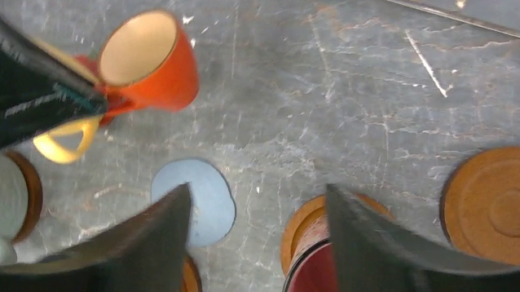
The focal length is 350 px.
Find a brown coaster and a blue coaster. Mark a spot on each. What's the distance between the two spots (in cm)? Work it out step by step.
Brown coaster: pixel (516, 206), depth ≈ 28.7 cm
Blue coaster: pixel (213, 211), depth ≈ 33.6 cm
Offset across the image ≈ 25.5 cm
Depth offset = 33.6 − 28.7 = 4.9 cm
Total distance = √(offset across the image² + depth offset²) = √(25.5² + 4.9²) = 26.0 cm
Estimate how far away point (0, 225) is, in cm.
33.2
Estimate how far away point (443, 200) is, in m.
0.30
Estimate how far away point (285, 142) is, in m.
0.33
